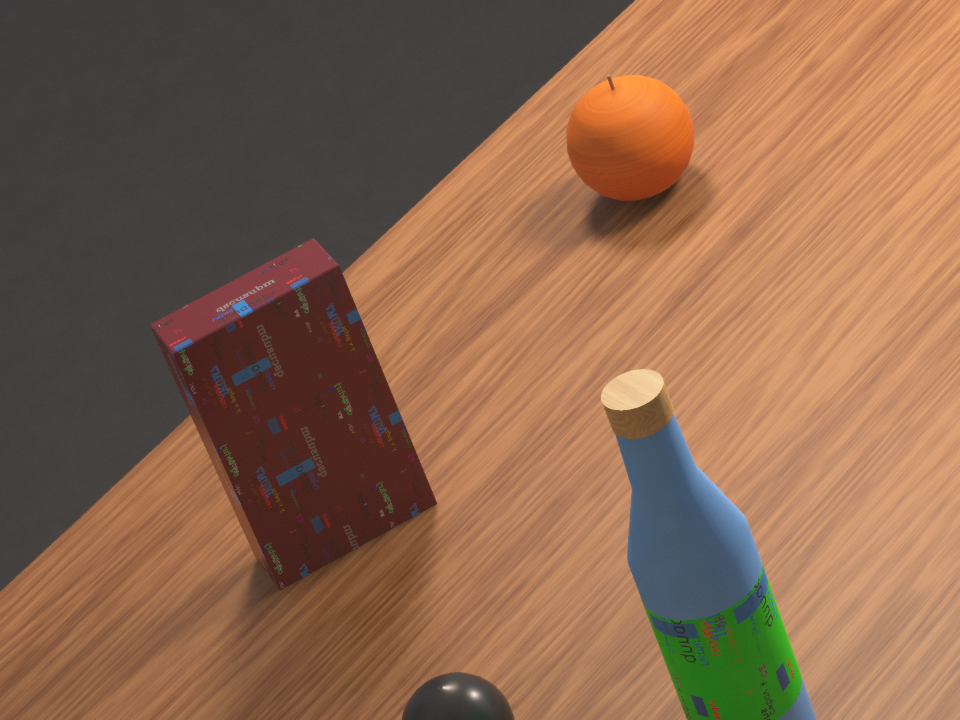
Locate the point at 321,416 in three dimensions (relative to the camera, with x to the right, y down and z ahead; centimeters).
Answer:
(-8.7, 3.1, 193.1)

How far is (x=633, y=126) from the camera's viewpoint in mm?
2130

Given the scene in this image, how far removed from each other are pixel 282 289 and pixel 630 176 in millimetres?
325

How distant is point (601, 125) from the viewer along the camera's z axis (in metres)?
2.135

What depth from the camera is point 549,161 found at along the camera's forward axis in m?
2.249

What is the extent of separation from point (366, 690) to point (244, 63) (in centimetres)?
242.0

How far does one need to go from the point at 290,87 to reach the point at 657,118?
2039 mm

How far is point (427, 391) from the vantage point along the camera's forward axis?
2082 millimetres

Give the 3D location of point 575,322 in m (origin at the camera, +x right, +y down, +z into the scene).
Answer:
(0.057, -0.022, 2.092)

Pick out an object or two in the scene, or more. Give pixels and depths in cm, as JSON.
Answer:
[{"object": "bottle", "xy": [699, 570], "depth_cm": 163.4}]

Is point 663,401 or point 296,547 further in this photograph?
point 296,547

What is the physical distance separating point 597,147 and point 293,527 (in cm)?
33.8

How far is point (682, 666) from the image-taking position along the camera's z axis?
1674mm

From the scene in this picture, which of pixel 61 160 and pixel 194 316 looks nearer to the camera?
pixel 194 316

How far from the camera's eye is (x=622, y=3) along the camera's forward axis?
4.049 meters

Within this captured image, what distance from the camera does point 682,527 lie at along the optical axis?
162.9cm

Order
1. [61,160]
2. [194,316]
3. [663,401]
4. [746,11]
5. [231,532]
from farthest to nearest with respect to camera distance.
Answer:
1. [61,160]
2. [746,11]
3. [231,532]
4. [194,316]
5. [663,401]

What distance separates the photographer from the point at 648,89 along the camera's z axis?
2.145 metres
